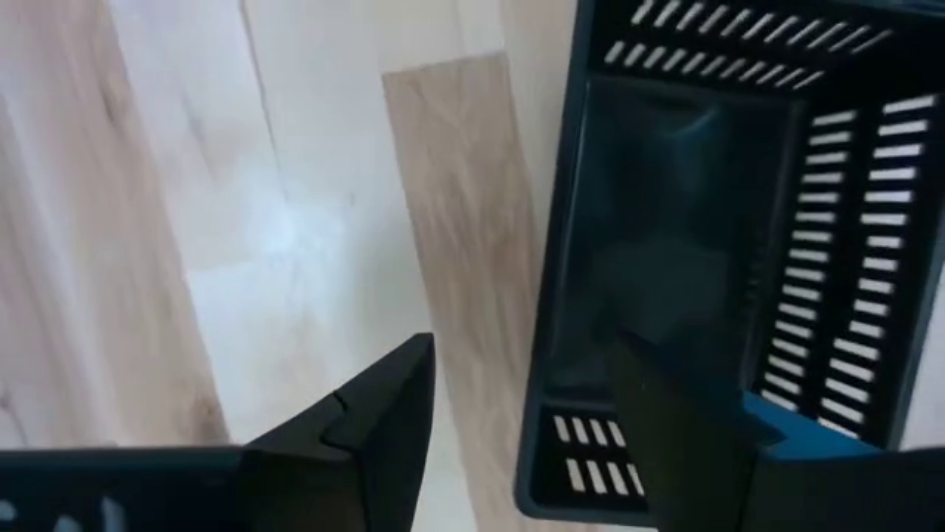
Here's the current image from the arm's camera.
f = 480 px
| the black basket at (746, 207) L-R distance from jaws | 9.4 centimeters right |
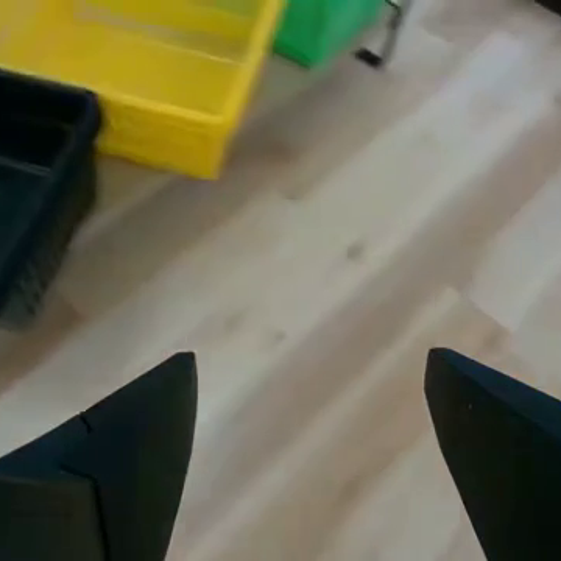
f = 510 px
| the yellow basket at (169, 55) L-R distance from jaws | 7.5 centimeters left |
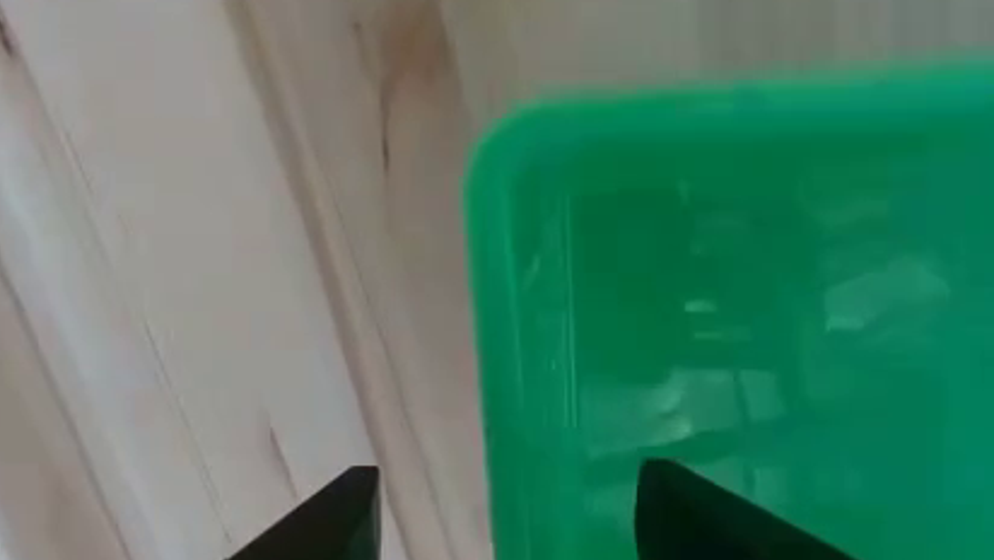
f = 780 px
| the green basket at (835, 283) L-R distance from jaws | 8.4 centimeters right |
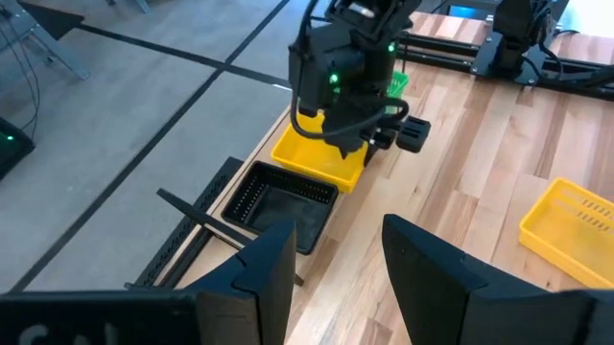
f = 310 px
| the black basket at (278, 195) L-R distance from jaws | 6.7 centimeters left |
